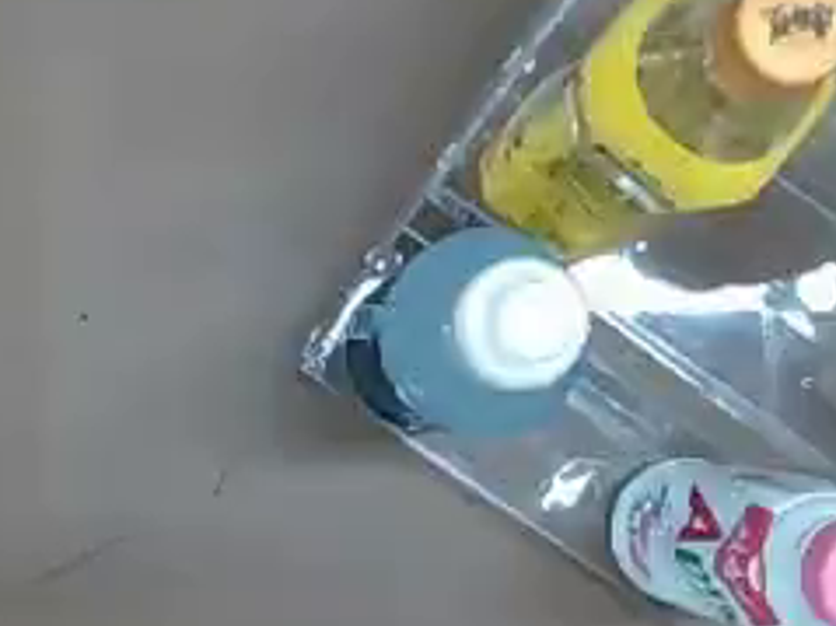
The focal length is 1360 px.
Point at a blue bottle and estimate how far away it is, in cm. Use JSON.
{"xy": [463, 347], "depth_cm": 41.1}
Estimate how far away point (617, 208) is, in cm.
42.4
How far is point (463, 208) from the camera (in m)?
0.532
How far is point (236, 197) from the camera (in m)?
0.620
